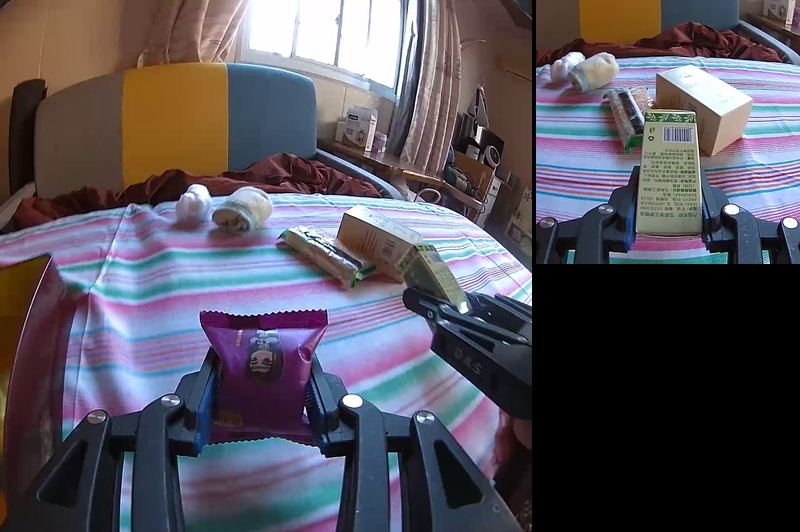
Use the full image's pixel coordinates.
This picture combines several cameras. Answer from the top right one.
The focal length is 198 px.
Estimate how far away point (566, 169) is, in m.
0.16
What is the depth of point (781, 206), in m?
0.14
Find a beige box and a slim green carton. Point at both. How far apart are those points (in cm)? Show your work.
Beige box: at (707, 104), depth: about 16.8 cm
Slim green carton: at (670, 171), depth: about 9.3 cm
Offset in the image plane: about 5.1 cm
Depth offset = 16.8 - 9.3 = 7.5 cm
Total distance = sqrt(offset in the image plane^2 + depth offset^2) = sqrt(5.1^2 + 7.5^2) = 9.1 cm
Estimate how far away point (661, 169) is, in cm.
9.4
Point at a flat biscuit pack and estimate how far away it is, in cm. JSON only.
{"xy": [628, 117], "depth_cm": 19.9}
